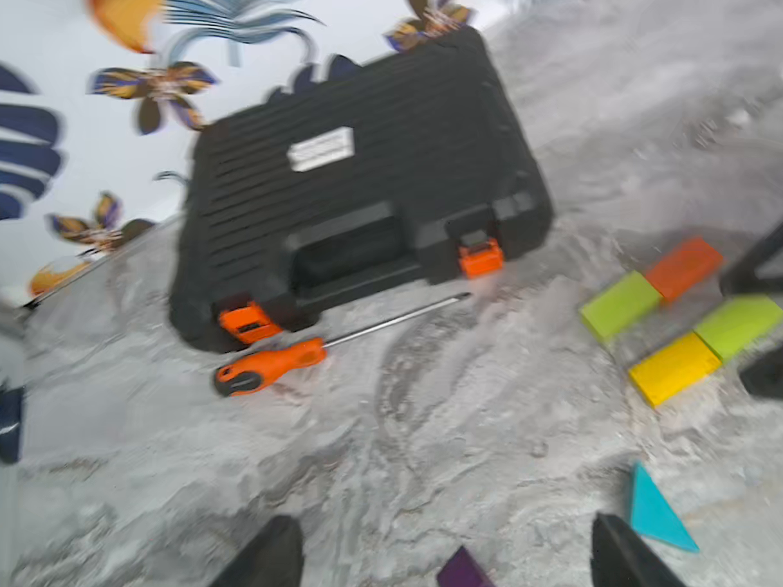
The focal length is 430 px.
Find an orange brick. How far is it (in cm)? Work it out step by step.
Pixel: (682, 269)
Opposite edges: (654, 288), (712, 246)
Size in the image = sqrt((712 - 654)**2 + (288 - 246)**2) = 72 px
Actual size ~ 6.0 cm
Distance from the camera = focal length * actual size / size in the image = 430 * 6.0 / 72 = 35.8 cm
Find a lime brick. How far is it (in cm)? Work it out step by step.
Pixel: (621, 304)
Opposite edges: (589, 330), (650, 284)
Size in the image = sqrt((650 - 589)**2 + (330 - 284)**2) = 76 px
Actual size ~ 6.4 cm
Distance from the camera = focal length * actual size / size in the image = 430 * 6.4 / 76 = 36.2 cm
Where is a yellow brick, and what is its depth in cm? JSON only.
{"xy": [673, 368], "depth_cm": 33.4}
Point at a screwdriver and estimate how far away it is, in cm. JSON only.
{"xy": [272, 366], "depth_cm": 41.1}
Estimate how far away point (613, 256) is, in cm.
40.6
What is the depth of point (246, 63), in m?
0.536
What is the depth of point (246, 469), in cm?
39.4
